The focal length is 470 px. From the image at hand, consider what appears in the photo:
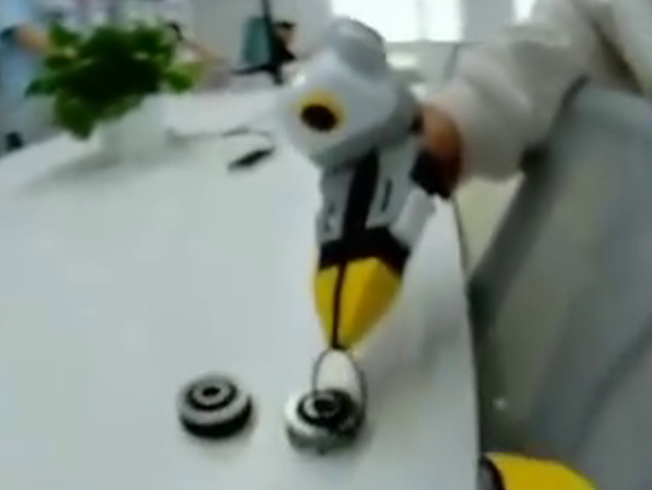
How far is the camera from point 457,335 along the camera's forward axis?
34.2 centimetres

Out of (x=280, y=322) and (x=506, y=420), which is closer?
(x=506, y=420)

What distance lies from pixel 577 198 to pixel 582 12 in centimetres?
16.6

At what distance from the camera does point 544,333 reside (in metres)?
0.299

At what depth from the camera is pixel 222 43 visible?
4646 mm

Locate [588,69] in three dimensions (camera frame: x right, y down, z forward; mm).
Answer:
(231, -144, 337)

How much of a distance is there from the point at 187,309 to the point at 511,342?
0.862 ft

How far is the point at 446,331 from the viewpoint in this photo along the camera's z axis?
0.346 metres

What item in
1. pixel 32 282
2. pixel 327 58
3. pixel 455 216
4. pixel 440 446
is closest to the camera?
pixel 440 446

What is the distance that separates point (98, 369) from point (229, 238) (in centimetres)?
23.9

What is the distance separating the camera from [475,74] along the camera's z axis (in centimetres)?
33.4

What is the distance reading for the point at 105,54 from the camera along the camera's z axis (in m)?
0.774

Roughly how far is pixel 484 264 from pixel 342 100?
0.220 meters

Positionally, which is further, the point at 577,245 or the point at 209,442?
the point at 577,245

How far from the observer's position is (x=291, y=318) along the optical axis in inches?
14.47

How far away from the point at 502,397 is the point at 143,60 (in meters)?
0.813

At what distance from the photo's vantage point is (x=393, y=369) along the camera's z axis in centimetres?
30.9

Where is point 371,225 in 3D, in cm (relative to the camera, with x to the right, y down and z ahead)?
(2.6, -1.1, 27.2)

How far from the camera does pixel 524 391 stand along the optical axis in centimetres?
29.2

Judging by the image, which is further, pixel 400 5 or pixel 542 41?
pixel 400 5

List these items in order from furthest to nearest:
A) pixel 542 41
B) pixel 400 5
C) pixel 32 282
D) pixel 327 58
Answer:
1. pixel 400 5
2. pixel 32 282
3. pixel 542 41
4. pixel 327 58

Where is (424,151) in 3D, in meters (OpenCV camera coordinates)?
(0.063, -0.057, 0.285)

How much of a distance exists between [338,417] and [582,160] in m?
0.249
